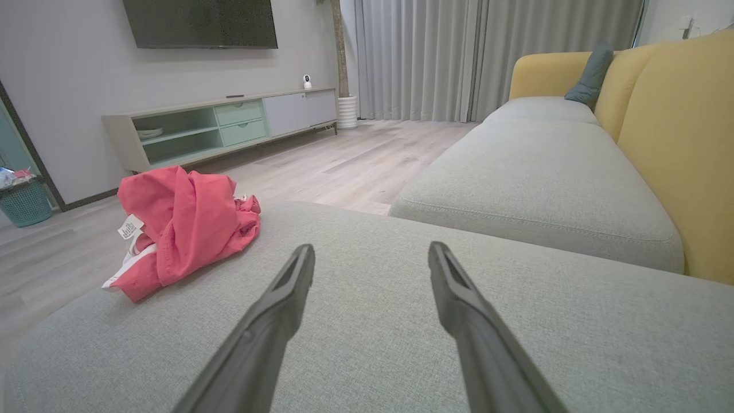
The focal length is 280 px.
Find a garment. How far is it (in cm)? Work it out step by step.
Position in the image: (178, 229)
Edges: (120, 228), (243, 248)
Apparent size = sqrt((243 - 120)^2 + (248 - 228)^2) = 125 px
Real size ≈ 17.6 cm
Distance = focal length * real size / apparent size = 280 * 17.6 / 125 = 39.4 cm
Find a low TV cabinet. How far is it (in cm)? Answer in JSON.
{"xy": [223, 123], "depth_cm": 210.5}
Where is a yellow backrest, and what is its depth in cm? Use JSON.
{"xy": [676, 144], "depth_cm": 61.9}
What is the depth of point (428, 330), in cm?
26.3
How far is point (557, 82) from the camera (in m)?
2.185
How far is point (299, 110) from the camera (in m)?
2.709
